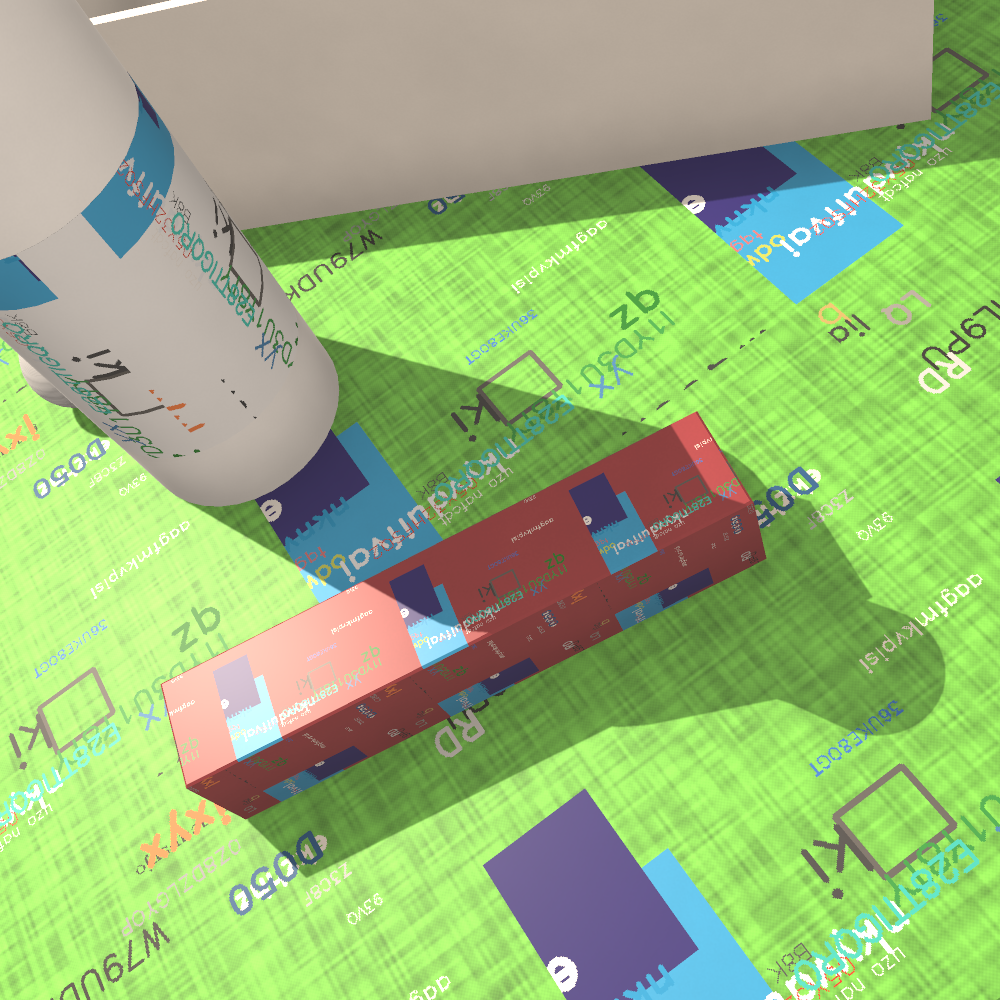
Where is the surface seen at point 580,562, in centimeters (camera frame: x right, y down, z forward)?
(2.5, 2.0, 38.1)

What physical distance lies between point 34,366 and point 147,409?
0.040 metres

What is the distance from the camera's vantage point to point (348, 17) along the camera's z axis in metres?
0.448

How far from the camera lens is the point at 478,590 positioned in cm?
38.6

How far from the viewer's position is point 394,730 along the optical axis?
0.407 meters

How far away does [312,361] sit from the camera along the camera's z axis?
0.474 m

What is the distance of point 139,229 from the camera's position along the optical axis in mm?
372

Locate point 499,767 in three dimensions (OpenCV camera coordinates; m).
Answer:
(0.000, 0.089, 0.402)

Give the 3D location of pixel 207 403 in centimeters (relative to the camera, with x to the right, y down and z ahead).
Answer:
(-10.4, -3.4, 43.1)

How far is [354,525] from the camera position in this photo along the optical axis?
464 mm

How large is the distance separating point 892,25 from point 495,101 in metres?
0.151

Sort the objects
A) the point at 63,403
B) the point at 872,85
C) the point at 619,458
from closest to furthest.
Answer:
the point at 619,458 < the point at 872,85 < the point at 63,403

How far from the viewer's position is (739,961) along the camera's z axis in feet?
1.161

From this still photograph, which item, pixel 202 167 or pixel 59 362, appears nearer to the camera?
pixel 59 362

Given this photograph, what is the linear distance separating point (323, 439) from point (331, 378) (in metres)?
0.026

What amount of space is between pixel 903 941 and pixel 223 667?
0.225 meters

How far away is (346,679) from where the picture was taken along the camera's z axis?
385 millimetres

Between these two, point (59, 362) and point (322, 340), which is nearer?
point (59, 362)

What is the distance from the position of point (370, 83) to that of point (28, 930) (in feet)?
1.112

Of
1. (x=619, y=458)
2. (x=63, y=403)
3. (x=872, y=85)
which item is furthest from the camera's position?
(x=63, y=403)

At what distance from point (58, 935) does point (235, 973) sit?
7.1cm

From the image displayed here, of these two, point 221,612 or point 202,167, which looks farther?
point 202,167

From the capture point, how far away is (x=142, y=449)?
0.451 m
